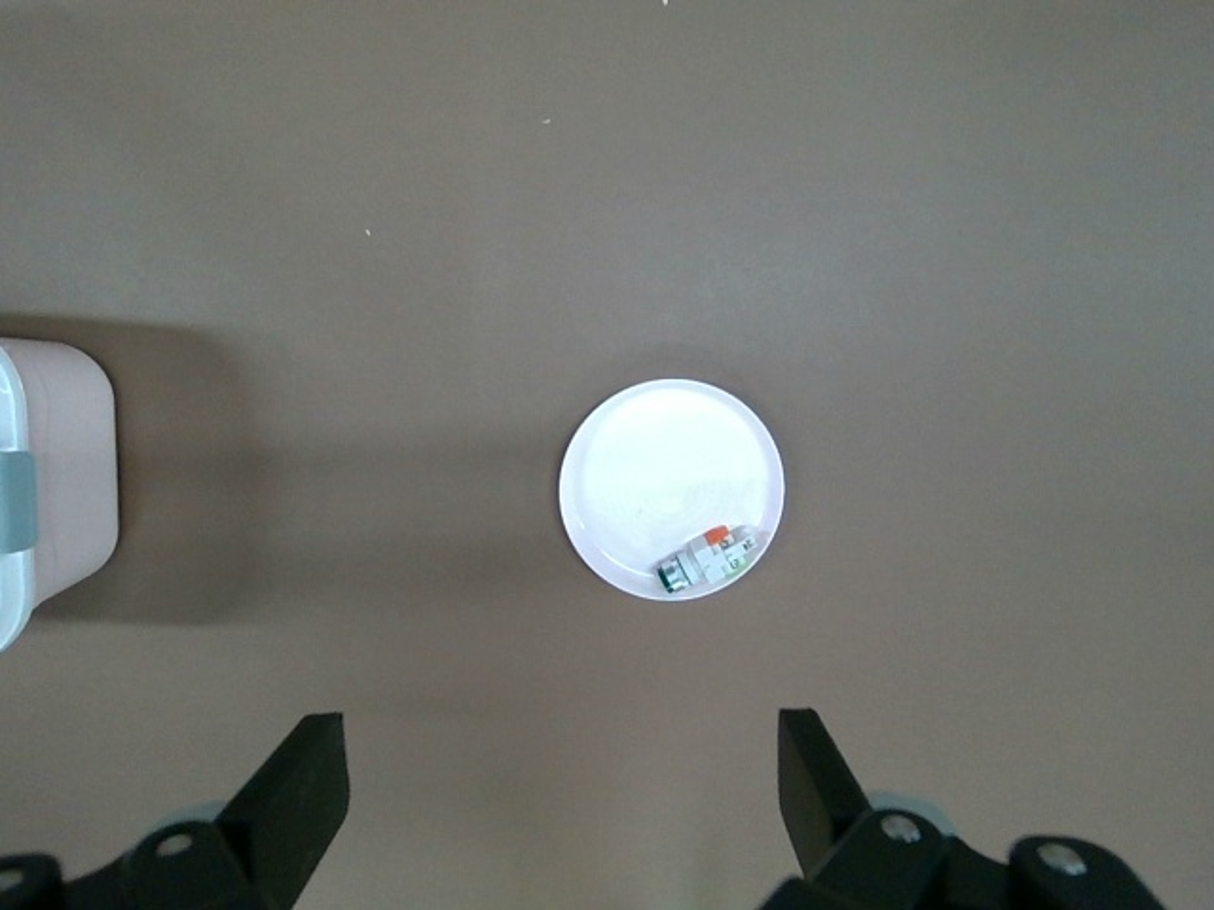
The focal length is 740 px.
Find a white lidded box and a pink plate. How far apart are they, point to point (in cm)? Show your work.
White lidded box: at (52, 486), depth ≈ 50.7 cm
Pink plate: at (645, 474), depth ≈ 61.6 cm
Difference across the image ≈ 41.9 cm
Depth difference = 61.6 - 50.7 = 10.9 cm
Straight-line distance = √(difference across the image² + depth difference²) = √(41.9² + 10.9²) = 43.3 cm
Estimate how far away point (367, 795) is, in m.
0.659
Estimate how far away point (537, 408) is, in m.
0.610
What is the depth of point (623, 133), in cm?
57.8
